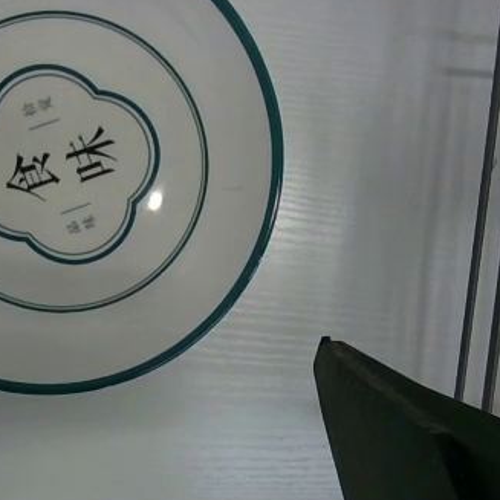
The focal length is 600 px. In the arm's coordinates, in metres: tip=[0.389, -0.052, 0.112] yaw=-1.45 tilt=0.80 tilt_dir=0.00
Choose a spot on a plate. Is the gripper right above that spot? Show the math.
Plate: pixel (40, 136)
Spot straight below the gripper: (119, 306)
Error right in the picture ≈ -0.029 m
Error up in the picture ≈ 0.068 m
Picture right, in the arm's axes = (cos(yaw), sin(yaw)) = (cos(-1.45), sin(-1.45)) = (0.121, -0.993)
Picture up, in the arm's axes = (-sin(yaw), cos(yaw)) = (0.993, 0.121)
Move = error right × picture right + error up × picture up = -0.029 × (0.121, -0.993) + 0.068 × (0.993, 0.121) = (0.064, 0.037) m
Goal = tip + move = (0.389, -0.052) + (0.064, 0.037) = (0.453, -0.015) m
Distance to move = √(0.064² + 0.037²) = 0.074 m
Lined up (within 0.02 m)? 0.074 ≥ 0.02, so no
